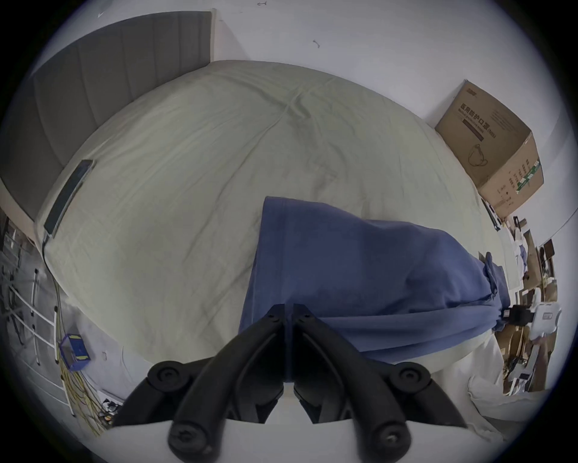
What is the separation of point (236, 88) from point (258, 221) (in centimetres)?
41.2

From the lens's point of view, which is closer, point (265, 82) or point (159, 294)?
point (159, 294)

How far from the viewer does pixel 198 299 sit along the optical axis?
0.406 ft

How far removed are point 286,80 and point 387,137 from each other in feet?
1.229

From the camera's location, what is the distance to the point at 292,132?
252 mm

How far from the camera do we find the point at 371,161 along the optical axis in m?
0.261

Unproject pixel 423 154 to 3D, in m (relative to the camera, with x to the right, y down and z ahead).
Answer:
(0.387, -0.225, 0.362)

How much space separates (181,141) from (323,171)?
0.220 m

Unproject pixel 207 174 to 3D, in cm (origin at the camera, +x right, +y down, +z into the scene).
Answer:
(-9.8, -7.0, 18.3)

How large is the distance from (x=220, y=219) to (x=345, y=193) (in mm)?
153

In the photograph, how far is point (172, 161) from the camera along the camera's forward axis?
0.184m

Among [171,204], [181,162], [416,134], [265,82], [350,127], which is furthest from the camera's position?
[416,134]

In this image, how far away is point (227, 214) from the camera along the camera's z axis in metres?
0.164

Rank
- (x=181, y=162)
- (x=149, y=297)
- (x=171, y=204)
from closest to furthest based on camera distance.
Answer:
(x=149, y=297) < (x=171, y=204) < (x=181, y=162)

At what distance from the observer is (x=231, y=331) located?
0.118 metres

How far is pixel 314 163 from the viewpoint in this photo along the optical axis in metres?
0.224

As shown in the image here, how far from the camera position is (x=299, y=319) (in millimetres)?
84

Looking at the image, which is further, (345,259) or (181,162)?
(181,162)

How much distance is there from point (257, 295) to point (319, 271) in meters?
0.056

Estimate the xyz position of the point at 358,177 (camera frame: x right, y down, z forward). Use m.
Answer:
(0.102, -0.080, 0.230)

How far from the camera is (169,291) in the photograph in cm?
12.0

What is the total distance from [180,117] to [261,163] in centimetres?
22.4

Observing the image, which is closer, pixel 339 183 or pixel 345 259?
pixel 345 259
